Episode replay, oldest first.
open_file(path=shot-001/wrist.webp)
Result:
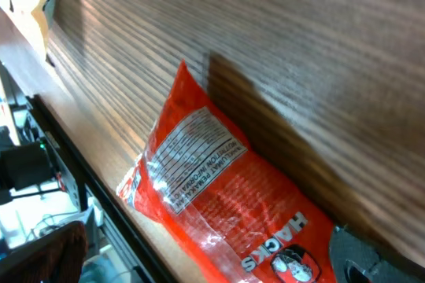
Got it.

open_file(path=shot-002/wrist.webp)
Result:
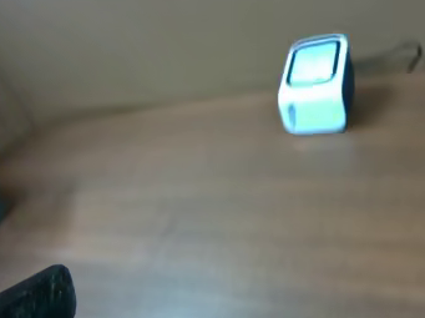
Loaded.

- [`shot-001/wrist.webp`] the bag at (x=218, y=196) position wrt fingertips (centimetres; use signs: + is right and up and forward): [0, 0, 2]
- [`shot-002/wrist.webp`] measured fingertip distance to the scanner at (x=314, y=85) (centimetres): 45
